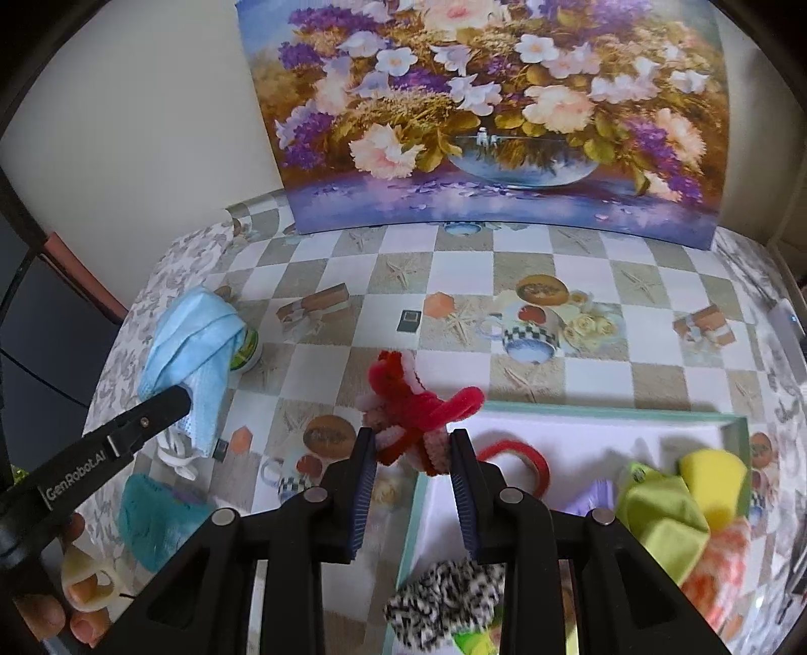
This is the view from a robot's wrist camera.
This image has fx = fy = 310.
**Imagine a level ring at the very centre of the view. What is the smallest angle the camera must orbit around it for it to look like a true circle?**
roughly 35 deg

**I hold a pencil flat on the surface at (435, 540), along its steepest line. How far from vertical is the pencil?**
roughly 90 deg

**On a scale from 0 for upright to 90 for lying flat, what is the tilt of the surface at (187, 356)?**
roughly 36 deg

